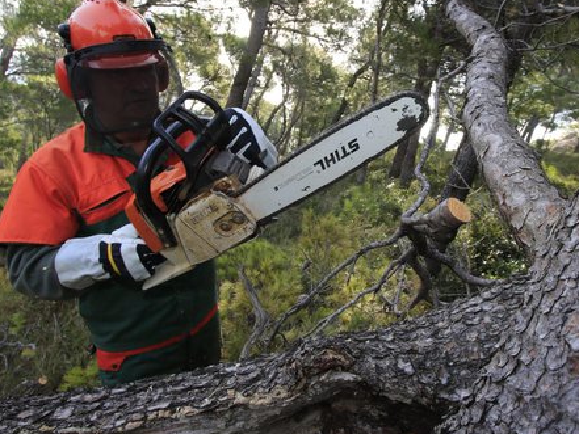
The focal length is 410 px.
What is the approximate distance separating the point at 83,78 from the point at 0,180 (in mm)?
20347

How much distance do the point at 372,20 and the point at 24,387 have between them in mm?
6331

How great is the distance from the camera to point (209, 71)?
43.1 feet

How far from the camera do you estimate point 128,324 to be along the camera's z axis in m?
1.75

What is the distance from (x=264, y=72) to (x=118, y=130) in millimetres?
16663

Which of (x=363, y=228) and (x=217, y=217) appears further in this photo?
(x=363, y=228)

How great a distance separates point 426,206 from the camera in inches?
180

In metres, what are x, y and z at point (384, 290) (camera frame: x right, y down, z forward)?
(0.75, 0.57, 3.17)

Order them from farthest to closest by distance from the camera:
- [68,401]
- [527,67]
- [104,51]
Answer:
[527,67] → [104,51] → [68,401]

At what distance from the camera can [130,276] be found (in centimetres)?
155

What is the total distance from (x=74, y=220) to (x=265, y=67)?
16461 mm

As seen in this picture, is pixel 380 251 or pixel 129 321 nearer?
pixel 129 321

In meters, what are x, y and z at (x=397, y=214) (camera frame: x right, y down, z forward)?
(1.73, -0.05, 6.34)

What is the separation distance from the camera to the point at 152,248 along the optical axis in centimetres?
152

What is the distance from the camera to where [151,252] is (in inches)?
60.3

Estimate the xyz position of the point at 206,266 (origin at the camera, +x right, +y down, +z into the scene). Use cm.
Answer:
(-36, 22, 194)

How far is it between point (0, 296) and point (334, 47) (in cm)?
844

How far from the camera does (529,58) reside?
3.45 metres

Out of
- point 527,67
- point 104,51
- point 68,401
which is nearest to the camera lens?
point 68,401

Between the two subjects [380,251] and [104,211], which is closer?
[104,211]

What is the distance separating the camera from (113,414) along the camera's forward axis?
3.87 feet

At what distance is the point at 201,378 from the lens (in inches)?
48.2

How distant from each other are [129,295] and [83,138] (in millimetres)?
654
